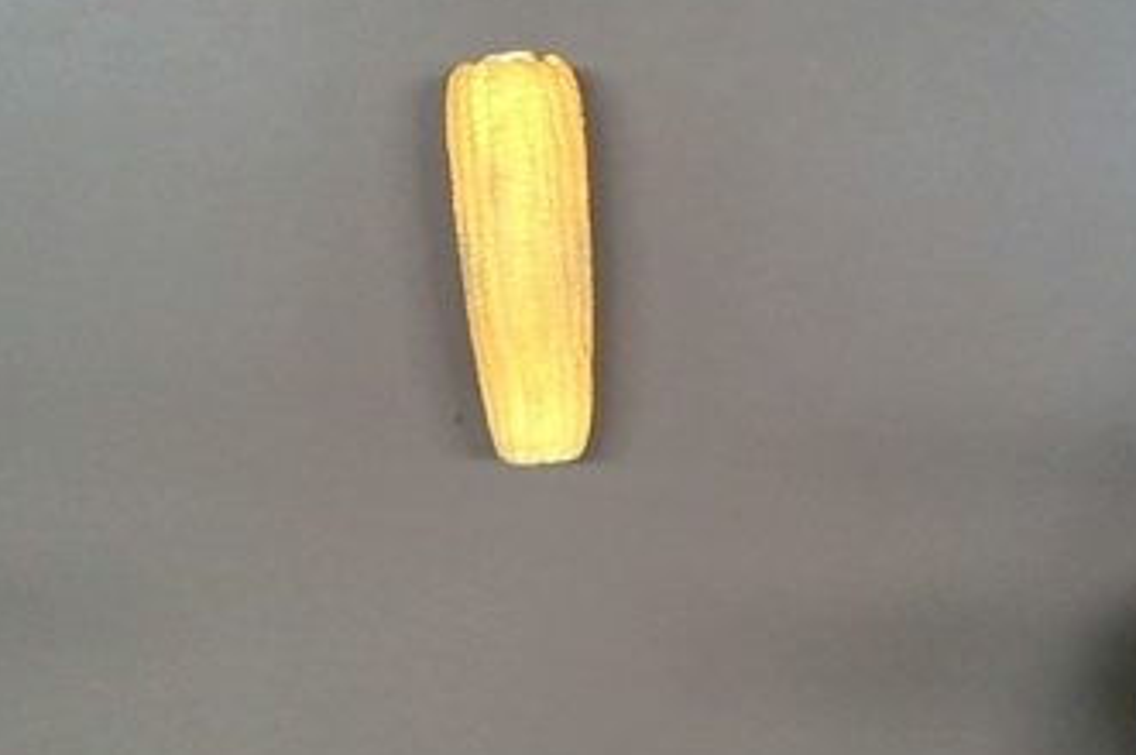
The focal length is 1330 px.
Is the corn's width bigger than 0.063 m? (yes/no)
no
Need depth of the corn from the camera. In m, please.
0.475
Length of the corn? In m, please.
0.152
